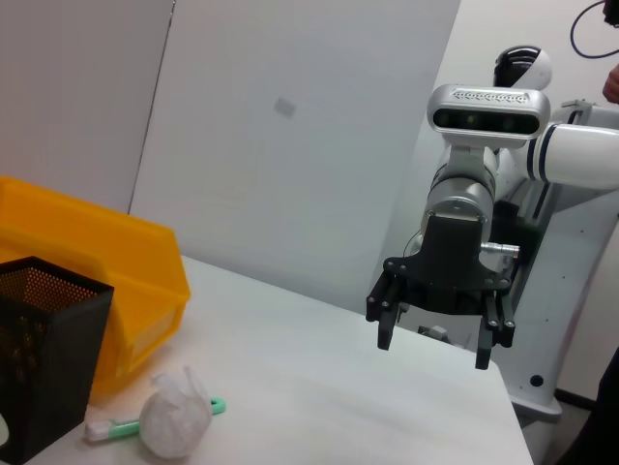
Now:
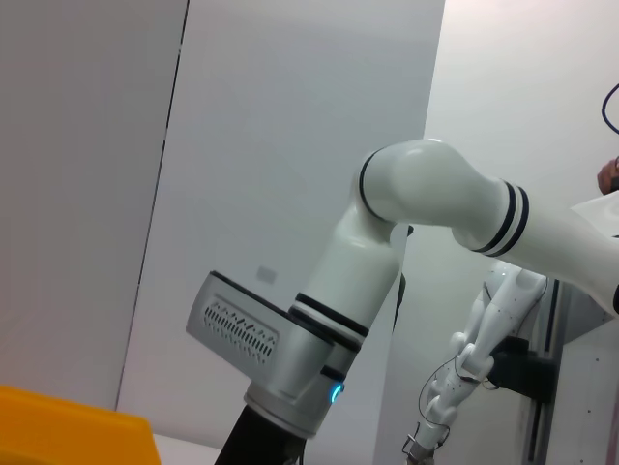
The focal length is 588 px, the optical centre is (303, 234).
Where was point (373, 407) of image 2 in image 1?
[376, 247]
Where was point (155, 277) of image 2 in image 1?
[170, 97]
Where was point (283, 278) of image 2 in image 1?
[302, 112]
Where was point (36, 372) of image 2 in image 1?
[56, 176]
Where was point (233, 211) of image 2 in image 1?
[257, 35]
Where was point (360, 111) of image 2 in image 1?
out of view
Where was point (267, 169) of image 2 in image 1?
out of view
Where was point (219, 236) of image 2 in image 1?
[239, 61]
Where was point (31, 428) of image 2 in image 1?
[59, 226]
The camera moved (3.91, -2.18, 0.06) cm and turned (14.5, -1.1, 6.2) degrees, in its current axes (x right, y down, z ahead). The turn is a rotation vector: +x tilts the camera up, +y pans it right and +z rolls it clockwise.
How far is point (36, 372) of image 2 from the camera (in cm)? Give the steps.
Same point in image 1: (56, 176)
Lens distortion: small
Corrected for the turn = (56, 176) rotated by (-14.5, 1.1, -6.2) degrees = (69, 352)
Parallax in x = 69 − 36 = 33 px
Pixels from centre = 69 − 303 = -234 px
Depth = (focal length × move right − pixels from centre × move ahead) ÷ parallax = (588 × 3.91 − (-234) × 0.06) ÷ 33 = (2299.08 − (-14.04)) ÷ 33 = 2313.12 ÷ 33 = 70.1 cm
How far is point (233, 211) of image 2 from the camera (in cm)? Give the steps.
Same point in image 1: (257, 35)
Lens distortion: small
Corrected for the turn = (257, 35) rotated by (-14.5, 1.1, -6.2) degrees = (258, 196)
Parallax in x = 258 − 233 = 25 px
Pixels from centre = 258 − 303 = -45 px
Depth = (focal length × move right − pixels from centre × move ahead) ÷ parallax = (588 × 3.91 − (-45) × 0.06) ÷ 25 = (2299.08 − (-2.7)) ÷ 25 = 2301.78 ÷ 25 = 92.1 cm
